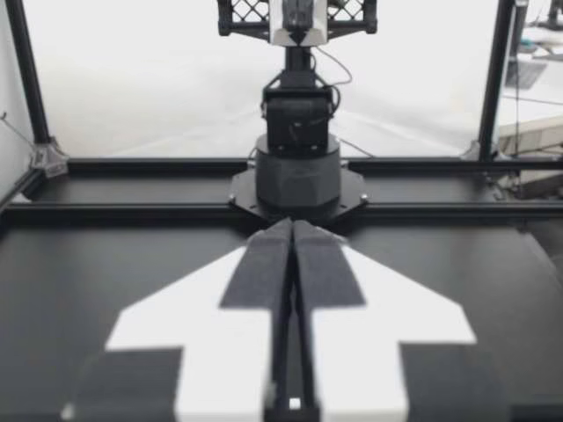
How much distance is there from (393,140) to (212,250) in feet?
1.442

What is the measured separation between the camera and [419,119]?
97.0cm

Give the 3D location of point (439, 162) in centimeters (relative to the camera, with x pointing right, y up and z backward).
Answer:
(22.5, 7.4, -90.0)

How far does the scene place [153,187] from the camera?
85.9 cm

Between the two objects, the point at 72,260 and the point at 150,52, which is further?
the point at 150,52

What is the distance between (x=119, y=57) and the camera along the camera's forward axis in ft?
2.992

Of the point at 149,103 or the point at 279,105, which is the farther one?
the point at 149,103

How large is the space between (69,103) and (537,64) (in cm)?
111.6

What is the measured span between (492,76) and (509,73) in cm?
52.0

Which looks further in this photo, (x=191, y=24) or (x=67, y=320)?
(x=191, y=24)

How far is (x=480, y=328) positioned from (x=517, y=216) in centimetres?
25.4

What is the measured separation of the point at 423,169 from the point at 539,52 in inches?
33.94

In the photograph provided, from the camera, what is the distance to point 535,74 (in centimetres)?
133.3

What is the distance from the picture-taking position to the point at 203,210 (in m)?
0.770

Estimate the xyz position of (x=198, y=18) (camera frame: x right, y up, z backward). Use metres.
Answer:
(-0.166, 0.314, -0.925)

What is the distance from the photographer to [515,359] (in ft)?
1.733

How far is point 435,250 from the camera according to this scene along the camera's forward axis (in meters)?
0.695

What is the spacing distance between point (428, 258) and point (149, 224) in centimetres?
36.9

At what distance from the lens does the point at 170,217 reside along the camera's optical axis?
2.524ft

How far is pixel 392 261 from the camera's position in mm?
672

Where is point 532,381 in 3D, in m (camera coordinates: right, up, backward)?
(0.210, -0.156, -0.503)
